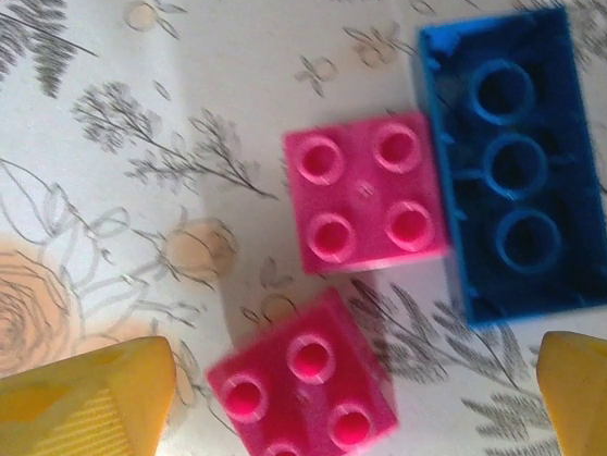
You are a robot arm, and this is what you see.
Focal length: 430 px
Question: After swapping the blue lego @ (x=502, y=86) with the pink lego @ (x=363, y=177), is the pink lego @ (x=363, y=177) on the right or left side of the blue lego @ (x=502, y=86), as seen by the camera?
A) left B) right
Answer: B

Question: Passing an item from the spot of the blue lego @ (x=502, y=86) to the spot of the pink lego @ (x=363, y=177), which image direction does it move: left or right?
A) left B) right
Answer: A

